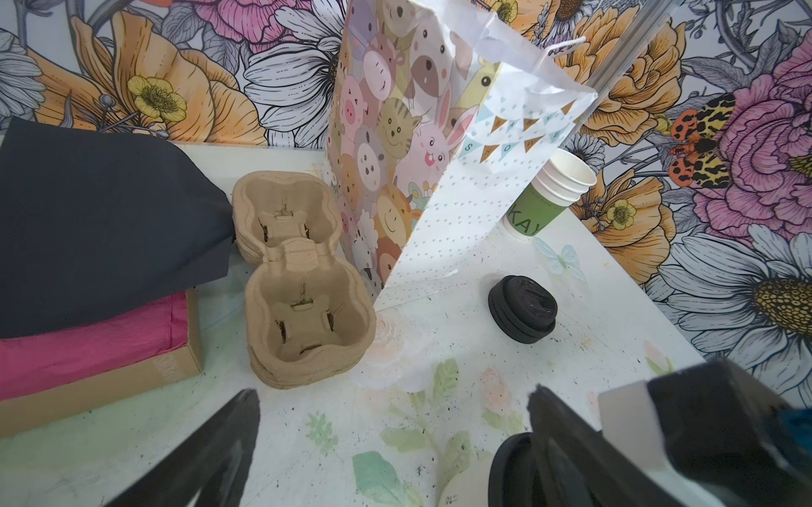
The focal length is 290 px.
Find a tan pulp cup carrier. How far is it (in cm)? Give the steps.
Pixel: (308, 303)
Endpoints: (293, 173), (317, 380)
Span in the image = √((317 − 293)² + (380 − 173)²) = 208 px
Real span ≈ 21.2 cm
Distance from the camera = focal length × real span / span in the image = 290 × 21.2 / 208 = 29.6 cm
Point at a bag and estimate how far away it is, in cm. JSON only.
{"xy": [455, 113], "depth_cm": 18.5}
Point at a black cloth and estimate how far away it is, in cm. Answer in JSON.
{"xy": [116, 226], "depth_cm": 25.8}
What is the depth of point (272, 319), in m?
0.242
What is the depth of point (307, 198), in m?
0.341
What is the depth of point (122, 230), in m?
0.257
